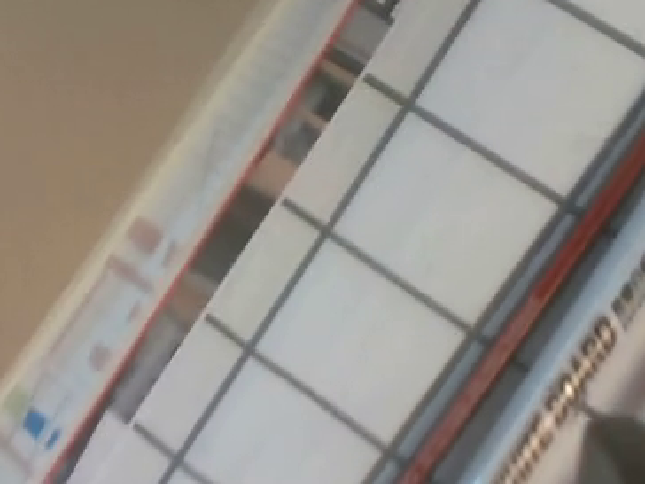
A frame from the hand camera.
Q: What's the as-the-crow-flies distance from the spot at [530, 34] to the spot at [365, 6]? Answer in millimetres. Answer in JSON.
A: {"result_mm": 45}
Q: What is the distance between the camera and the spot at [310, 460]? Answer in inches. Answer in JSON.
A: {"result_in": 11.7}
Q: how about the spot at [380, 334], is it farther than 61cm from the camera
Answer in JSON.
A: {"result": false}
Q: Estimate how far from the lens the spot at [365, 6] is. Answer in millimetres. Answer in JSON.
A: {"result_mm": 295}
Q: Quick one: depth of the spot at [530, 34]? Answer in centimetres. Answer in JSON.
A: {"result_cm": 28.2}
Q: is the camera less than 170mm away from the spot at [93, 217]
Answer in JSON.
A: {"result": false}
